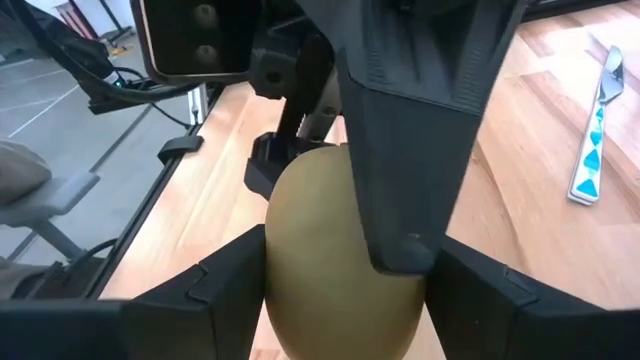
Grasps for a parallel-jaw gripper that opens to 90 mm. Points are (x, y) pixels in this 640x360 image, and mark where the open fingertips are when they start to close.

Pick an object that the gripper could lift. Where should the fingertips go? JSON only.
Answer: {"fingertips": [[563, 146], [619, 153]]}

